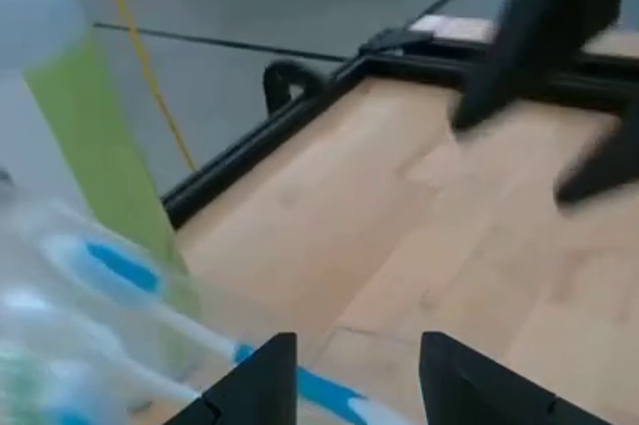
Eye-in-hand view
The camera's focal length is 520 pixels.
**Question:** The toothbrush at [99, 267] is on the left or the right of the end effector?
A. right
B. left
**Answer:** B. left

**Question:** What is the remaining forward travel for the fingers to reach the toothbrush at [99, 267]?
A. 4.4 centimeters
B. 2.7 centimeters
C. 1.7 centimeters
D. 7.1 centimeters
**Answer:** B. 2.7 centimeters

